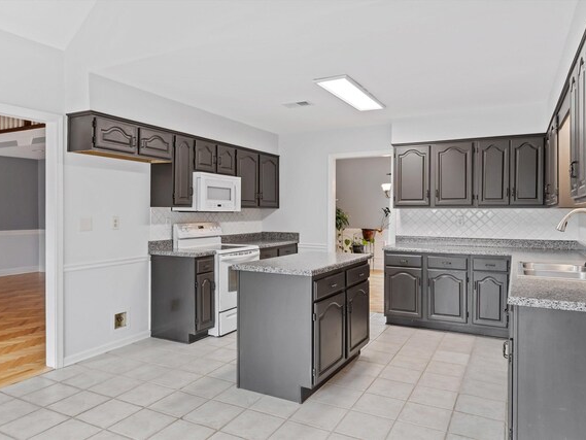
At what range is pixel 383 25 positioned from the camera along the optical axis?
263 centimetres

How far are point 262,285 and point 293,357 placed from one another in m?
0.53

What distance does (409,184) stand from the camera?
5190 millimetres

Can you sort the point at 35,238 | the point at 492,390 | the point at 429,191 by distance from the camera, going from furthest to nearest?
the point at 35,238 > the point at 429,191 > the point at 492,390

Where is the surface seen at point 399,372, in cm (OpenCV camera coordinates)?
(85, 122, 355)

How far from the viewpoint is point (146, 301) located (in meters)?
4.47

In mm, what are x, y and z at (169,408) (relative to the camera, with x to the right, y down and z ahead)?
(-806, 1229, 2863)

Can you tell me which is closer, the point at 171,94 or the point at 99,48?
the point at 99,48

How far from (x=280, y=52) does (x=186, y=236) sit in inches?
94.1

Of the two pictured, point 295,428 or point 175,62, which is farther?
point 175,62

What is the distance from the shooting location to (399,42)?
2.95 metres

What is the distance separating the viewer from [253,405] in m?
2.92

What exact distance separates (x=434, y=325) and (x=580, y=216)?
5.93 ft

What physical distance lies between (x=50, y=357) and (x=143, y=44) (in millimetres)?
2591

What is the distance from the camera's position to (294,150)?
6.29m

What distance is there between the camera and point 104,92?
3724 millimetres

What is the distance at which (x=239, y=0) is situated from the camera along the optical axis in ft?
8.59

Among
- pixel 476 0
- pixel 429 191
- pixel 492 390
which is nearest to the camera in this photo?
pixel 476 0

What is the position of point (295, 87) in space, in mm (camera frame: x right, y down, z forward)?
(18, -1207, 4005)

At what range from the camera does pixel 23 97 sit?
3.30 metres

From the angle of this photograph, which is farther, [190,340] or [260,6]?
[190,340]

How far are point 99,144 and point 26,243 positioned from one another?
20.8 feet

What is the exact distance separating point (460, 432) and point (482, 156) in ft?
10.4
